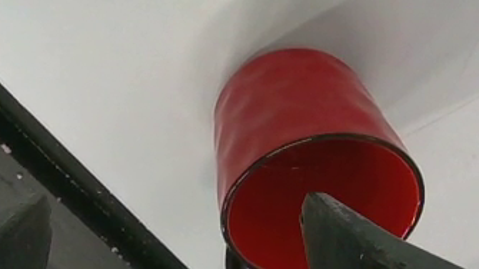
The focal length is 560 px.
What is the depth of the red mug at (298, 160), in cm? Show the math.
Real size ≈ 7.8 cm
Endpoints: (219, 197), (385, 121)
Size in the image = √((385 - 219)² + (197 - 121)²) = 183 px
Depth = focal length · real size / size in the image = 560 · 7.8 / 183 = 23.9 cm
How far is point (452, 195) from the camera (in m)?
0.357
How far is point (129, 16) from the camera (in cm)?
27.8
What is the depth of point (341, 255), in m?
0.114
